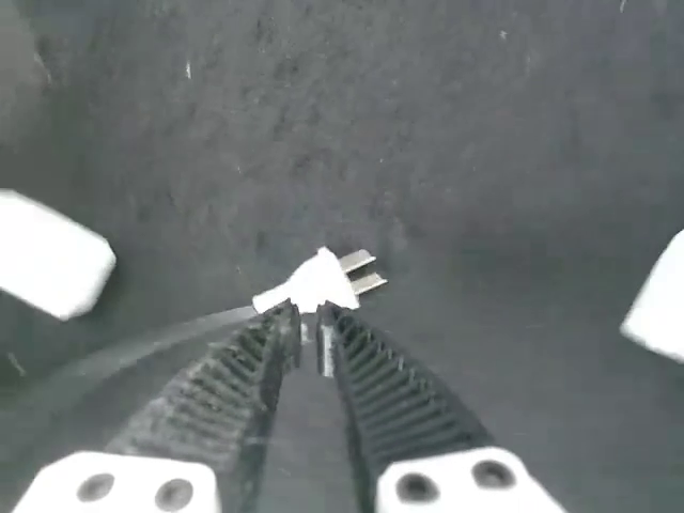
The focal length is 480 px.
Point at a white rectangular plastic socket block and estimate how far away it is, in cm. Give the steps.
Position in the image: (56, 262)
Endpoints: (21, 300), (63, 215)
Span in the image = sqrt((63 - 21)^2 + (300 - 215)^2) = 95 px
True span: about 3.6 cm
Distance = focal length * true span / span in the image = 480 * 3.6 / 95 = 18.2 cm
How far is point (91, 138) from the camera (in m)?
0.193
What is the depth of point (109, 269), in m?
0.202
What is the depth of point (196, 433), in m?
0.085
